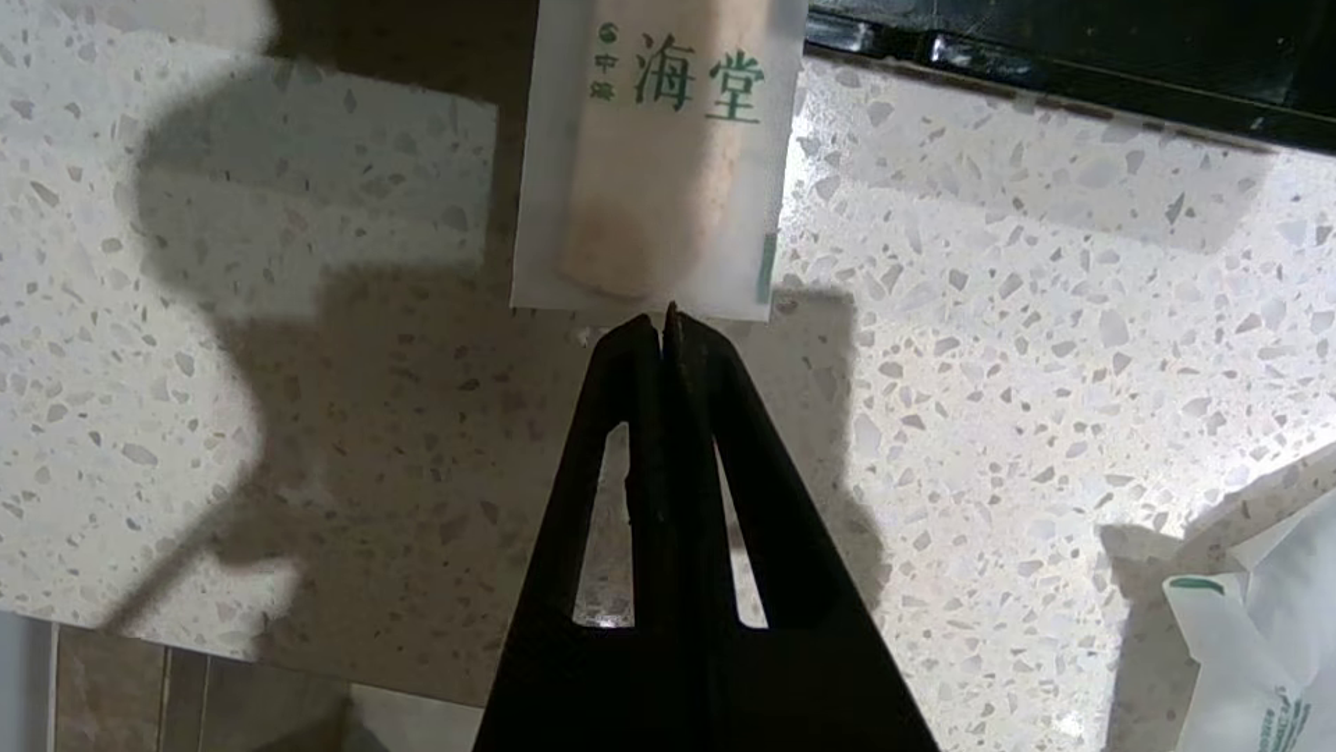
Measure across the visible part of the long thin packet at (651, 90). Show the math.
Actual size: about 3.5 cm
Edges: (532, 79), (794, 104)
Apparent size = sqrt((794 - 532)^2 + (104 - 79)^2) = 263 px
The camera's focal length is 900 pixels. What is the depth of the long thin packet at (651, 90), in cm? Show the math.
Depth = focal length * actual size / apparent size = 900 * 3.5 / 263 = 12.0 cm
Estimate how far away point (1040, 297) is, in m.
0.172
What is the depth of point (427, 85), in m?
0.162
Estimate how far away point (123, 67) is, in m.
0.162
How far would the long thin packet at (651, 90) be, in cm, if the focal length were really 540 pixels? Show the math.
Depth = focal length * actual size / apparent size = 540 * 3.5 / 263 = 7.2 cm
